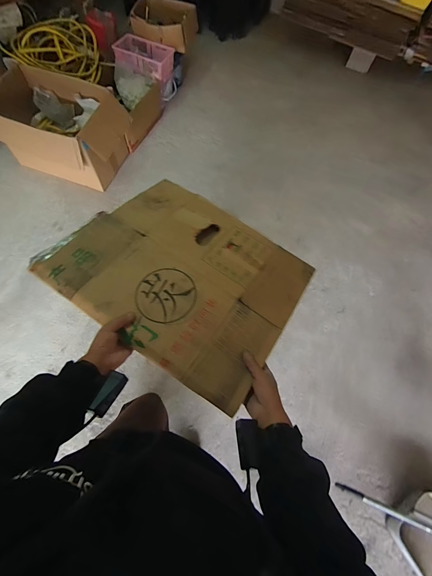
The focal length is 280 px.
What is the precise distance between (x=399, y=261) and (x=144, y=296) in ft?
5.706

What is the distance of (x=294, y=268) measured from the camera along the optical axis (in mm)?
685

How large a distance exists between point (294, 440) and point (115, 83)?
89.00 inches

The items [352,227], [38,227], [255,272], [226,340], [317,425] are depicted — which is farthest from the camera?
[352,227]

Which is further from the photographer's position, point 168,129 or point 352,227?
point 168,129

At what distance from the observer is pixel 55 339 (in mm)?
1374

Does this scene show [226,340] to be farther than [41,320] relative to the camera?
No

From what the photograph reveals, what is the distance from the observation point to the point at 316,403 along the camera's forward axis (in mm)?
1372

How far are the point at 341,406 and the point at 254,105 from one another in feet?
7.335

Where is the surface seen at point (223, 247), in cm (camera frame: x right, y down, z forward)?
(1.8, -9.9, 67.2)

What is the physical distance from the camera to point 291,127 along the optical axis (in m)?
2.153

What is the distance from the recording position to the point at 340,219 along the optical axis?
5.900 feet

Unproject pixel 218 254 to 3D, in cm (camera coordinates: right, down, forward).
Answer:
(0.6, -8.0, 65.5)

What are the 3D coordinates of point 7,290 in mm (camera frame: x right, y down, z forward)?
(-1096, 12, 1458)

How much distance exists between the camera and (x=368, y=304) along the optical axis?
1.619 metres

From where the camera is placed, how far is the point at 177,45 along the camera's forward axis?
1.874 meters

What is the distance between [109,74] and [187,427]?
2184 mm

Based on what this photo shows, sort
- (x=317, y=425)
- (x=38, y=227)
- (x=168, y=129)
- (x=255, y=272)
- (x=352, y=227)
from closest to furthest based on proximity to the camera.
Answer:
(x=255, y=272) < (x=317, y=425) < (x=38, y=227) < (x=352, y=227) < (x=168, y=129)

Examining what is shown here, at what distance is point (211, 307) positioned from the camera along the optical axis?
1.882 ft

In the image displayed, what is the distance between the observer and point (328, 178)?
192.8 centimetres

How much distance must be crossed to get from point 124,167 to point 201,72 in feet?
3.801

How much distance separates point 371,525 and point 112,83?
281.8 centimetres

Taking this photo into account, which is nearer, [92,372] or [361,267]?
[92,372]
